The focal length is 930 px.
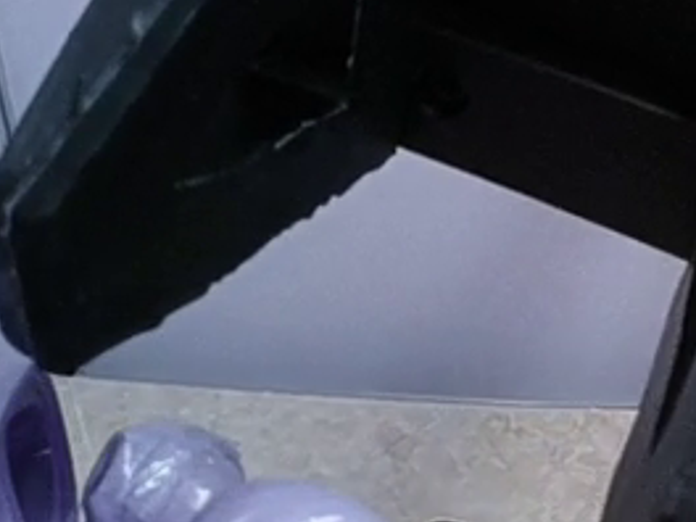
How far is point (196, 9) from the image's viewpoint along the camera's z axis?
0.063m

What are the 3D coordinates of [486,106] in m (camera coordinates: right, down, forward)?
(0.017, -0.018, 0.109)

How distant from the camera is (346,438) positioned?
74.3 cm

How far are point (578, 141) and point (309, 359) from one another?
31.98 inches

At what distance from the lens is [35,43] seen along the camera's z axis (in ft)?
2.891

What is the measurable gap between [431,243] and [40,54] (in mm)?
431

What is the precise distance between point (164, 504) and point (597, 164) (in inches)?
2.52

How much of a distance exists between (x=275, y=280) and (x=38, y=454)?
2.671 feet

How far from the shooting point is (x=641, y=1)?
9.8 cm

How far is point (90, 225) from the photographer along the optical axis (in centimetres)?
6.1

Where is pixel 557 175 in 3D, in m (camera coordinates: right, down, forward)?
(0.026, -0.010, 0.111)

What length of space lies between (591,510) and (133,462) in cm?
58.2

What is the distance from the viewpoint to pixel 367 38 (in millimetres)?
94

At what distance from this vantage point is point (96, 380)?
0.909 m

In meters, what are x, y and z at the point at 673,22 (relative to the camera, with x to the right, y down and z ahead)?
(0.037, -0.026, 0.098)

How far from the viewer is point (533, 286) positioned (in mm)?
803

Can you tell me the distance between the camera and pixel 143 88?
61mm
